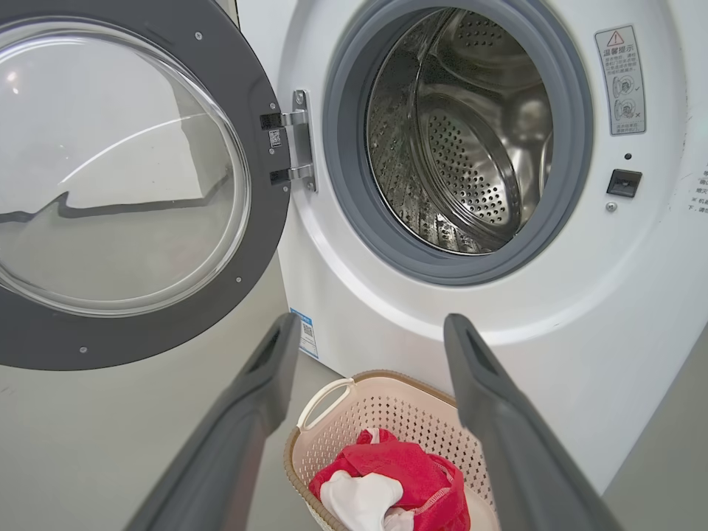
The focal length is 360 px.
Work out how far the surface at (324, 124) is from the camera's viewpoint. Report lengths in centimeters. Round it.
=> ~48 cm
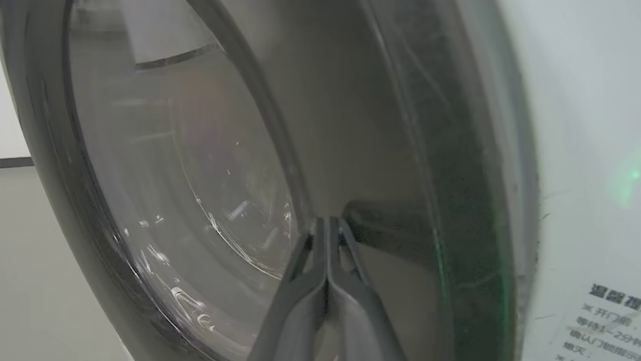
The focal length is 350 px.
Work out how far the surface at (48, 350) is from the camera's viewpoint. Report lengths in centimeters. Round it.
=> ~67 cm
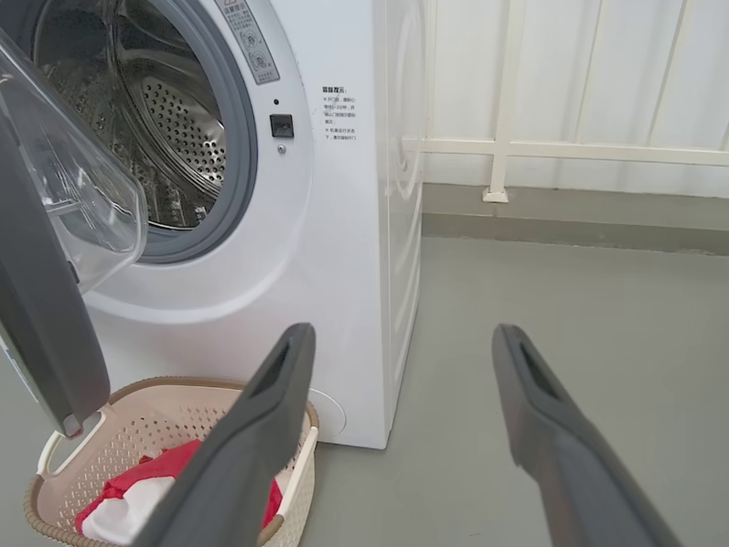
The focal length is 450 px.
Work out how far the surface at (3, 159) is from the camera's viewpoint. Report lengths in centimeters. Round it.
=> ~21 cm
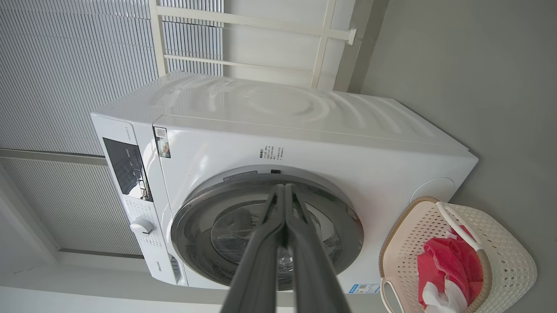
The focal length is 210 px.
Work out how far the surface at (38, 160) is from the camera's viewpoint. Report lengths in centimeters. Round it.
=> ~131 cm
